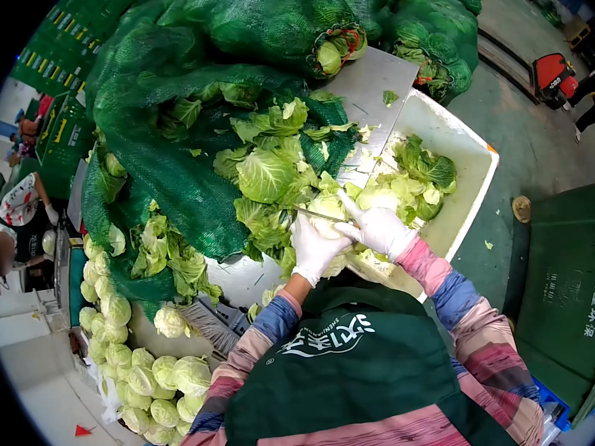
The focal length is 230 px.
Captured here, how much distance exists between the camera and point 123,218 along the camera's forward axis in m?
0.692

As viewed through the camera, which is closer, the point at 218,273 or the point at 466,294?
the point at 466,294

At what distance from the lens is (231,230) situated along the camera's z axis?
0.564 m

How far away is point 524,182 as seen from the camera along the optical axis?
1101 mm

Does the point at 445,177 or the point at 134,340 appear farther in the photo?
the point at 445,177

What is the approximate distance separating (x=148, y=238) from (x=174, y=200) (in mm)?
230

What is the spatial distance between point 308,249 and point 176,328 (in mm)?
509

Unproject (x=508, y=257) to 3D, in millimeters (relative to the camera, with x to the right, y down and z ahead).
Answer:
(1511, 249, 1103)

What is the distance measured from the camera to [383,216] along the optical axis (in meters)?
0.370

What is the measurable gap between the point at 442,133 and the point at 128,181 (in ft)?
4.123

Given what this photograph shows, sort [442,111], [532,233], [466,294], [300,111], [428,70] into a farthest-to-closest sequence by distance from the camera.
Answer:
[532,233], [442,111], [428,70], [300,111], [466,294]

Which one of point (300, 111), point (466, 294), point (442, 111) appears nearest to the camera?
point (466, 294)

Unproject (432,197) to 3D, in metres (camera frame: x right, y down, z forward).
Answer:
(0.570, -0.112, 0.846)

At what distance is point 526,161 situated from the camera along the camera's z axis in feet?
3.533

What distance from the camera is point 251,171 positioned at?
0.558 meters

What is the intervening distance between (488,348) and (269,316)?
0.339 metres

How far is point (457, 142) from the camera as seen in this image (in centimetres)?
69.5

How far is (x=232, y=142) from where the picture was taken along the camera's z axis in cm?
61.6

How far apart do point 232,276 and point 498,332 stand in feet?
2.028

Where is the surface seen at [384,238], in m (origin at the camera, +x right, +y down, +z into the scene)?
(0.146, 0.026, 0.363)

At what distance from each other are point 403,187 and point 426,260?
2.079 ft

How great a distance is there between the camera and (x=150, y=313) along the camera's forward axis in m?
0.661

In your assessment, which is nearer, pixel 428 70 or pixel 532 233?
pixel 428 70
